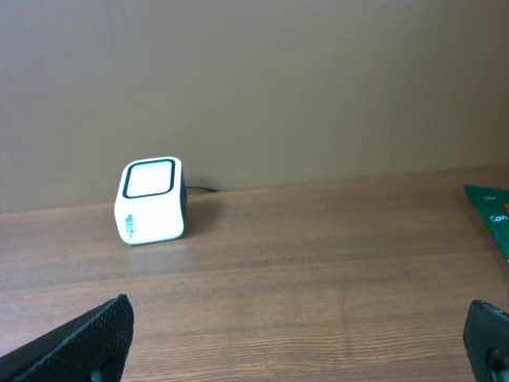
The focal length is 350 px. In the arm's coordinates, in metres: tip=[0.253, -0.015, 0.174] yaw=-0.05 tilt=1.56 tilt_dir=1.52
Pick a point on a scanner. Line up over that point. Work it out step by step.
Scanner: at (152, 200)
Where the gripper would land: below the picture
Offset right in the picture ≈ -0.215 m
Offset up in the picture ≈ 0.359 m
Picture right, in the arm's axes = (cos(yaw), sin(yaw)) = (cos(-0.05), sin(-0.05)) = (0.999, -0.050)
Picture up, in the arm's axes = (-sin(yaw), cos(yaw)) = (0.050, 0.999)
Move = offset right × picture right + offset up × picture up = -0.215 × (0.999, -0.050) + 0.359 × (0.050, 0.999) = (-0.197, 0.369) m
Goal = tip + move = (0.253, -0.015) + (-0.197, 0.369) = (0.056, 0.354) m
Length of the move = √((-0.197)² + 0.369²) = 0.418 m
Lined up already (within 0.02 m)? 0.418 ≥ 0.02, so no
